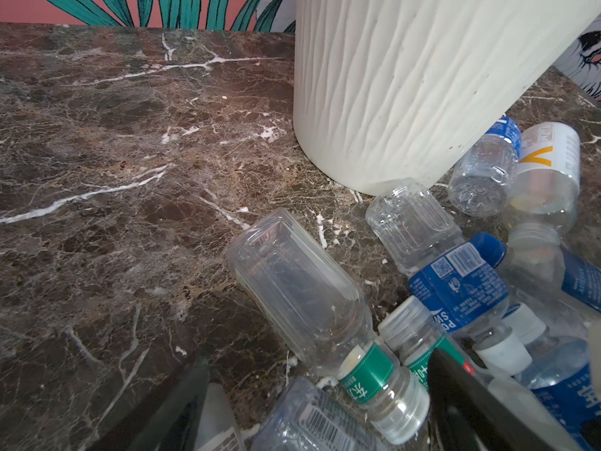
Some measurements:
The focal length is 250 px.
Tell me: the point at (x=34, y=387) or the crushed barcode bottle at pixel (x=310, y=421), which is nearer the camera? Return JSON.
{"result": "crushed barcode bottle at pixel (x=310, y=421)"}
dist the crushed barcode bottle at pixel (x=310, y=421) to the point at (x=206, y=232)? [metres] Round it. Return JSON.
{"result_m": 0.17}
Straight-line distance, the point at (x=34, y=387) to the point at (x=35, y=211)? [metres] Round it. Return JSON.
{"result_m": 0.14}
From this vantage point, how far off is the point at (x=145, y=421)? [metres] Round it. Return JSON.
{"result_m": 0.07}
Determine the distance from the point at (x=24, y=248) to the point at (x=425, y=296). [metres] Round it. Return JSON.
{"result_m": 0.33}
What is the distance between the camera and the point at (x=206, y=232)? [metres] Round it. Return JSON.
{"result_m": 0.25}
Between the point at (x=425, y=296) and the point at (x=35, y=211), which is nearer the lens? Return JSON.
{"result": "point at (x=425, y=296)"}
